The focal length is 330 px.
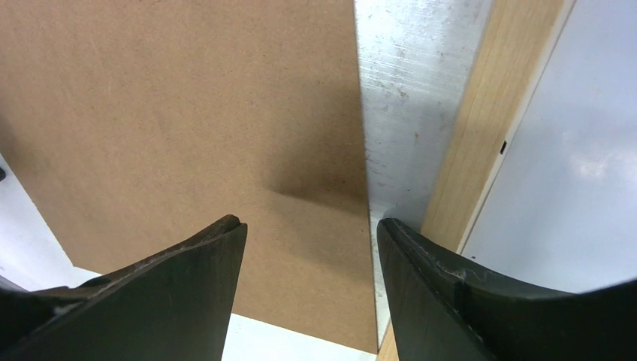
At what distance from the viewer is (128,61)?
0.163 meters

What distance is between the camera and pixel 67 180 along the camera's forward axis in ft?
0.807

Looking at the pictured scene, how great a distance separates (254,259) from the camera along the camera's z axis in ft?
0.670

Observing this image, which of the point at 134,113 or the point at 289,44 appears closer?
the point at 289,44

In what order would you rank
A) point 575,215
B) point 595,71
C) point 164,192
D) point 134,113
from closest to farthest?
point 595,71 → point 575,215 → point 134,113 → point 164,192

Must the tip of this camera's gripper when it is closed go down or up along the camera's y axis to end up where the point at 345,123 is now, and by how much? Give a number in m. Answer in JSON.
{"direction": "up", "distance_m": 0.041}

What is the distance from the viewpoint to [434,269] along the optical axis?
0.083 meters

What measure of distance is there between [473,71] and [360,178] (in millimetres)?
61

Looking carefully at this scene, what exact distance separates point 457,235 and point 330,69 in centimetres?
8.7

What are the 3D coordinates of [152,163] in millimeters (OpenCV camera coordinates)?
(-99, -10, 196)

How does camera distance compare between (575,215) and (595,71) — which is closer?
(595,71)

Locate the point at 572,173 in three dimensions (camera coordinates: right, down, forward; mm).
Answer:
(88, -2, 110)

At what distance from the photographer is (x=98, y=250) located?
0.943 ft

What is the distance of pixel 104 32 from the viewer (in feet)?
0.523

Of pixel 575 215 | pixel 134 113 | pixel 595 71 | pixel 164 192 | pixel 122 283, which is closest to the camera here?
pixel 122 283

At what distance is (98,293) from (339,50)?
10.5 centimetres

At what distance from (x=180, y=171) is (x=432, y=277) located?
0.510ft

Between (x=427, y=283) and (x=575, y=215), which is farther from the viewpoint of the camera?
(x=575, y=215)

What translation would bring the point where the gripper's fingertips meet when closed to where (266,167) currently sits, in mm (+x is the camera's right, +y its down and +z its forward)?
(-22, -25, 13)

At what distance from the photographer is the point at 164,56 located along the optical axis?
15.3cm

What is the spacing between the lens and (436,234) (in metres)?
0.143

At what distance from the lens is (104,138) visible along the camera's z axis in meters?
0.202

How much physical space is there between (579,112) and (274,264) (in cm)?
16.2

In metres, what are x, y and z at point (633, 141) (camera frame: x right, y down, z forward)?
(0.098, -0.012, 0.099)

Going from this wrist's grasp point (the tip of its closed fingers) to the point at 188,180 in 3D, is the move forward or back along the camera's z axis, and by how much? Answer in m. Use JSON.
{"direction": "forward", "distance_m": 0.040}

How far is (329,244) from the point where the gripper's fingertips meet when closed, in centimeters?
3.0

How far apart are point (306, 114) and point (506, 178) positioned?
82 millimetres
